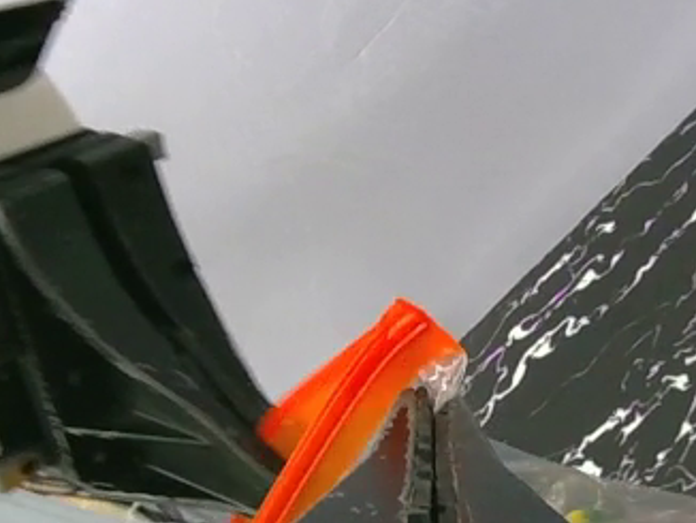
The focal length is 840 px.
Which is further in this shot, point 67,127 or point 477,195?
point 477,195

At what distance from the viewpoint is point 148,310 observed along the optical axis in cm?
24.9

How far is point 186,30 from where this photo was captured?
68.2cm

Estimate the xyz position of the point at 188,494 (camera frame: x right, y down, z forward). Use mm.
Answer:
(-48, 71, 257)

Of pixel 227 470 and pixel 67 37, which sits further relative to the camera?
pixel 67 37

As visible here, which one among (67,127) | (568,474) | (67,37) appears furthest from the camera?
(67,37)

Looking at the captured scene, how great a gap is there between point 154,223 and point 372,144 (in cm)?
48.2

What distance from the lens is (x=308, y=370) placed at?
2.790 feet

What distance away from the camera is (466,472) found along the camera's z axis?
0.10 meters

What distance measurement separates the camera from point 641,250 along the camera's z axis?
0.57m

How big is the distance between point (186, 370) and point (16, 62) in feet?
0.32

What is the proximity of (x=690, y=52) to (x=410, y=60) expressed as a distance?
22.6cm

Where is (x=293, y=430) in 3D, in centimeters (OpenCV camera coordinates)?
(-1.5, 4.8, 23.9)

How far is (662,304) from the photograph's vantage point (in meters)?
0.52

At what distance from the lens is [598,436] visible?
1.652 feet

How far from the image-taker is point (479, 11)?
2.159ft

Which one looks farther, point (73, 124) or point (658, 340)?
point (658, 340)

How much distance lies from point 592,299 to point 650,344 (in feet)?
0.28

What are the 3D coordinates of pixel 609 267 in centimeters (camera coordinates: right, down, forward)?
(19.2, 0.5, 59.7)

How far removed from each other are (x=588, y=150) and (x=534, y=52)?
0.10 meters

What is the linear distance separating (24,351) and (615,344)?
400mm

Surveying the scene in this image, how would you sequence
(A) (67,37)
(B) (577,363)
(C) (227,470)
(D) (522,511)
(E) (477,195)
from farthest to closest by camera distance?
(E) (477,195) → (A) (67,37) → (B) (577,363) → (C) (227,470) → (D) (522,511)

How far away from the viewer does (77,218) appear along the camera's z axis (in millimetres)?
239
